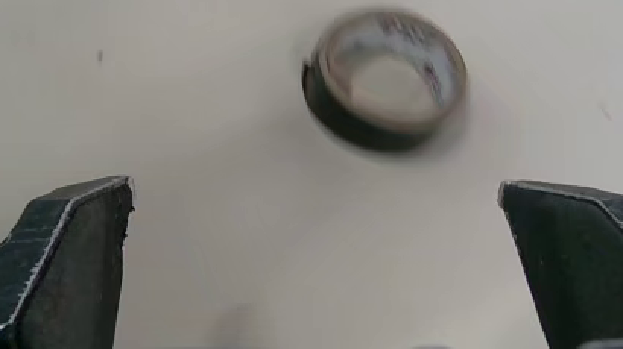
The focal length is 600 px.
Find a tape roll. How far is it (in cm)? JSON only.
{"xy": [385, 79], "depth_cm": 20.6}
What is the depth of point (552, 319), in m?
0.089
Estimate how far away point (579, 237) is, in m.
0.081
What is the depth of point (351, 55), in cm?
20.5
